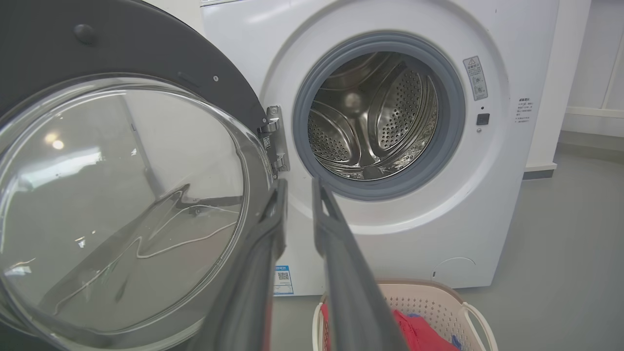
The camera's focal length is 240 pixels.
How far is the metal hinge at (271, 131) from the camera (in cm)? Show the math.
Real span ≈ 12.7 cm
Edge pixels: (268, 108), (278, 170)
Span in the image = √((278 − 268)² + (170 − 108)²) = 63 px
Depth = focal length × real span / span in the image = 240 × 12.7 / 63 = 48.4 cm
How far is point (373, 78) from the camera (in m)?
0.786
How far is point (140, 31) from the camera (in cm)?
25.3
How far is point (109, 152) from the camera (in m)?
0.245
